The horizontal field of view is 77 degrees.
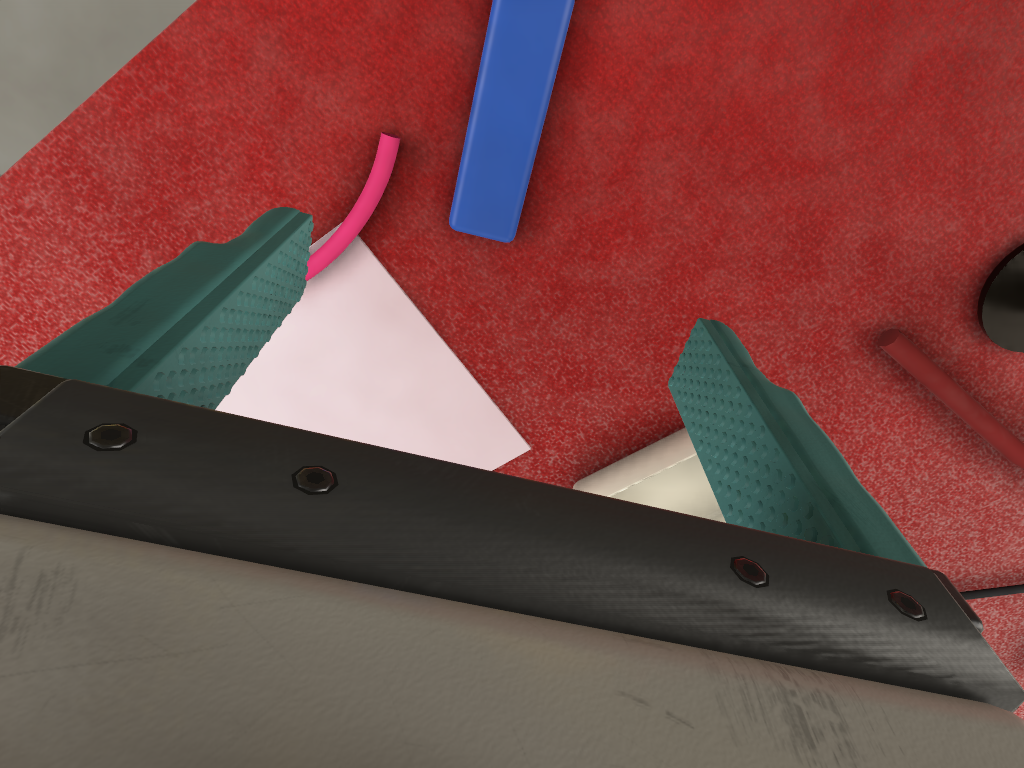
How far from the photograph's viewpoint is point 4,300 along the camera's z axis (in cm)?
60.7

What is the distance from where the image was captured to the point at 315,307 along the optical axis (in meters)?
0.608

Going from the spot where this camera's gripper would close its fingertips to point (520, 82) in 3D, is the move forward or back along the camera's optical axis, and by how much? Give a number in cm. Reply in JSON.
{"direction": "forward", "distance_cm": 31.6}

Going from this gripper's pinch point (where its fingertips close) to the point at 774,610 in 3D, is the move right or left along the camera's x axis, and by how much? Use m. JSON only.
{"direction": "right", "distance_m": 0.031}

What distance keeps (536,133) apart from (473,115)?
0.053 m

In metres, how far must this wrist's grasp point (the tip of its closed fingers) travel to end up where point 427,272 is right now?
0.424

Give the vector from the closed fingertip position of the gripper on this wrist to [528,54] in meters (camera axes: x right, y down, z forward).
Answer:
(0.015, -0.231, 0.307)

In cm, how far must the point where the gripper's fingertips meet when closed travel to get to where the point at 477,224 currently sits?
39.0

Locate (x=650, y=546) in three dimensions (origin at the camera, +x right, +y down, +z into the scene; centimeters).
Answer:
(1.6, 1.9, 7.4)

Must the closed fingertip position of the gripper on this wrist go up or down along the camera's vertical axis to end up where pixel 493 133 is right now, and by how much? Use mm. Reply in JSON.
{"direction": "up", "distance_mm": 181}

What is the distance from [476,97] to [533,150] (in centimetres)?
6.1

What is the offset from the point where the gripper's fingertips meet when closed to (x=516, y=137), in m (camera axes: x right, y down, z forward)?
(0.006, -0.178, 0.336)

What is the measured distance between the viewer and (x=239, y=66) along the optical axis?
509mm

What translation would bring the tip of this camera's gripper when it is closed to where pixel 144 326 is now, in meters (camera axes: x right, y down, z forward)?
(-0.056, 0.013, -0.082)

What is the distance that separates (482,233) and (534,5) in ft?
0.581

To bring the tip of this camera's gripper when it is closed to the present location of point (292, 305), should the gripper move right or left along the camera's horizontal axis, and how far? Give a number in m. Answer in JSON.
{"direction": "left", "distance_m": 0.055}

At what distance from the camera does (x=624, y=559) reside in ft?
0.231

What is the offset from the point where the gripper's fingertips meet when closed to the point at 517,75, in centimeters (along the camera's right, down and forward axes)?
(0.7, -21.8, 31.4)

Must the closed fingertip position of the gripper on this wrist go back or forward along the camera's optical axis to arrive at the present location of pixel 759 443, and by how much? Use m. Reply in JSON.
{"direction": "back", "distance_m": 0.047}

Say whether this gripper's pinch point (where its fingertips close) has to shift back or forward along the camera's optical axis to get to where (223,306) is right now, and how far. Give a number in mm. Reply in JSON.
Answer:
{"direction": "back", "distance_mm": 66}
